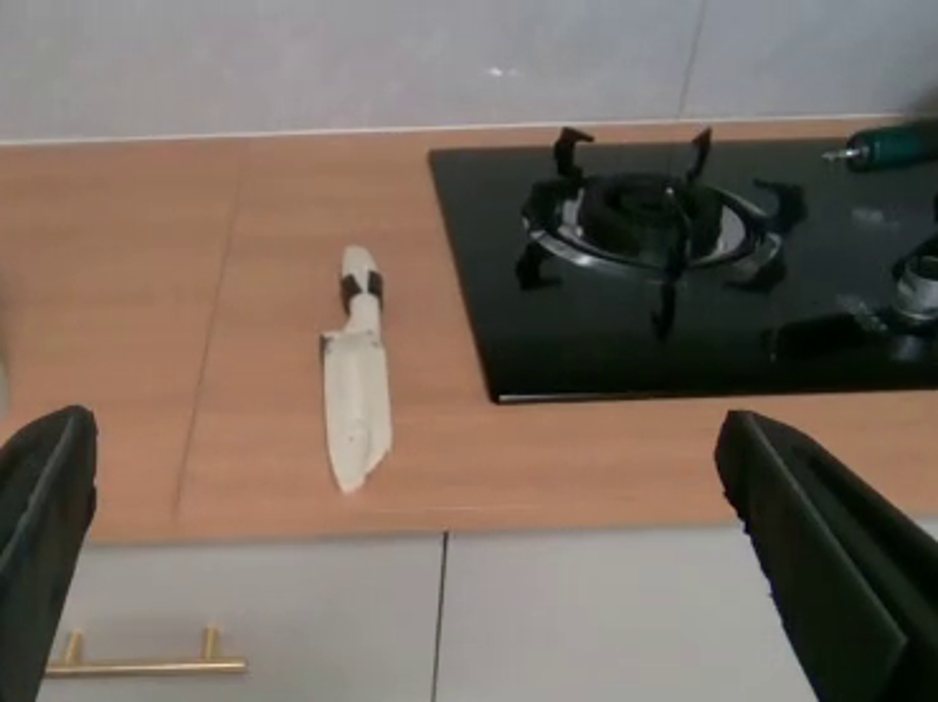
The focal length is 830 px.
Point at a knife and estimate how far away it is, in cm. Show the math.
Pixel: (353, 399)
Edge pixels: (323, 371), (386, 367)
Apparent size = sqrt((386 - 323)**2 + (371 - 367)**2) = 63 px
Actual size ~ 4.2 cm
Distance = focal length * actual size / apparent size = 830 * 4.2 / 63 = 55.3 cm
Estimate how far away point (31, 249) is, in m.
0.717
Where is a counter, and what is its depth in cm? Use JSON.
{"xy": [133, 318], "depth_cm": 63.0}
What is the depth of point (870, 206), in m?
0.736
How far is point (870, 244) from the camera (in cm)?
68.5
